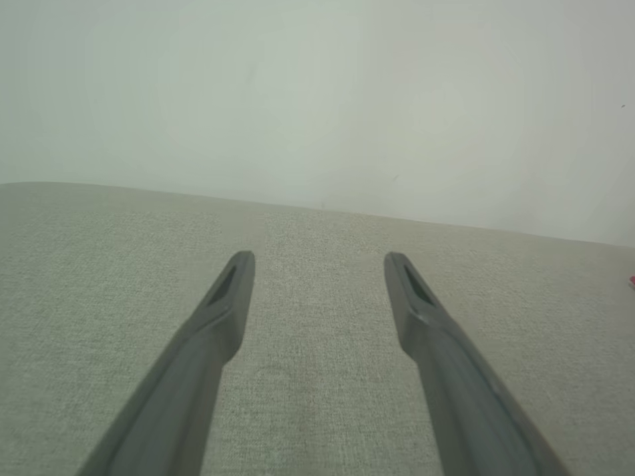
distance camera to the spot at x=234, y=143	53.0 cm
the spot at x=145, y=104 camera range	48.5 cm
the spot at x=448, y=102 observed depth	54.0 cm
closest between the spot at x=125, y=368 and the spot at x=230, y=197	the spot at x=125, y=368
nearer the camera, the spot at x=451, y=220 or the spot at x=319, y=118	the spot at x=319, y=118
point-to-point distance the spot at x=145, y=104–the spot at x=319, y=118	26.7 cm
